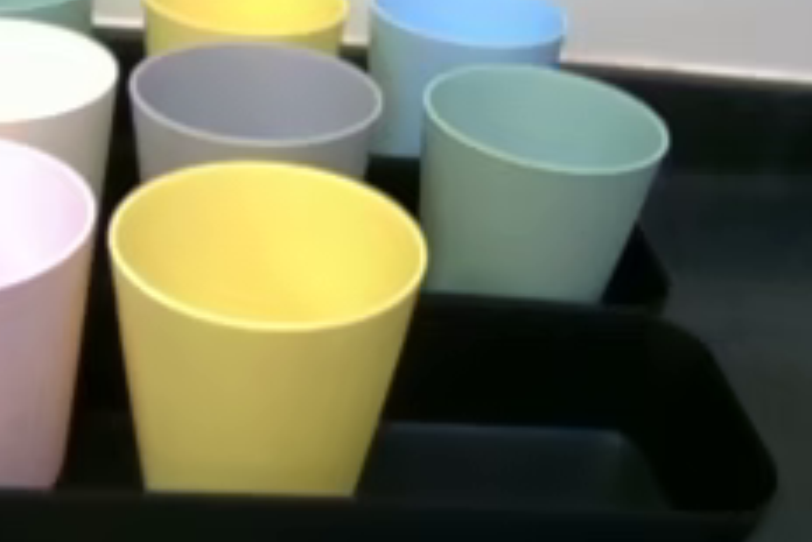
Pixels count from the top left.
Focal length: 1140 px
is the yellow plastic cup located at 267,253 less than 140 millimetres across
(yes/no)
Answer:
Yes.
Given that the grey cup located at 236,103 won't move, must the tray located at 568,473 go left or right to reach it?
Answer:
Left.
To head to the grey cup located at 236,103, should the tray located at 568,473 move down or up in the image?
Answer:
Up.
